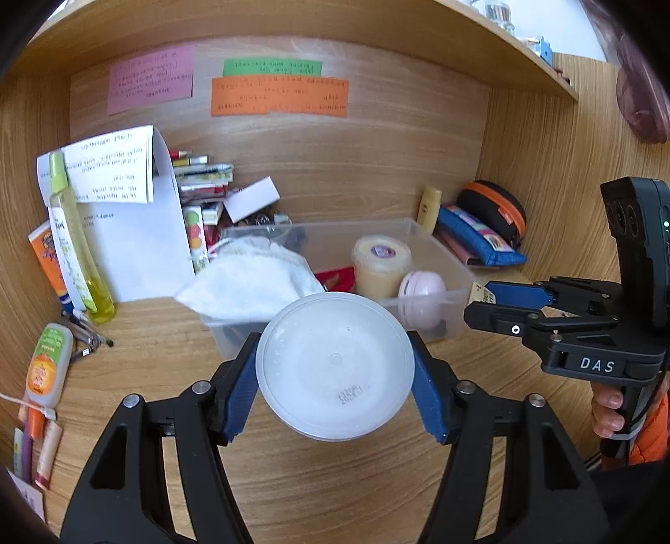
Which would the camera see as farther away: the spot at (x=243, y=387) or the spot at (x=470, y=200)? The spot at (x=470, y=200), by depth.
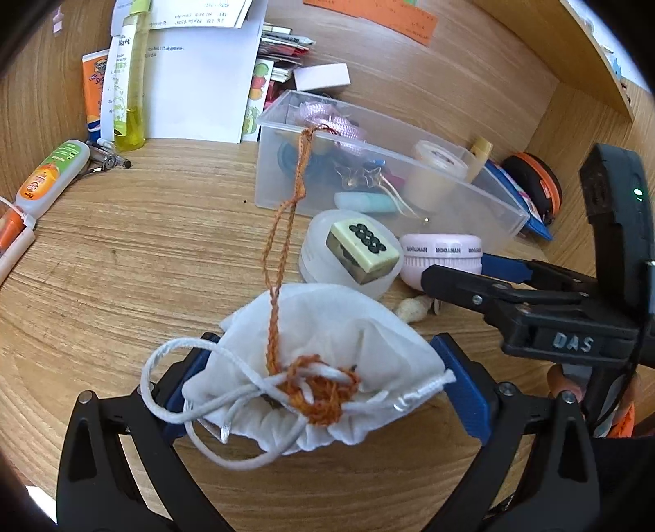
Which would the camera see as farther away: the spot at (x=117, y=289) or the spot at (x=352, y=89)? The spot at (x=352, y=89), by depth.
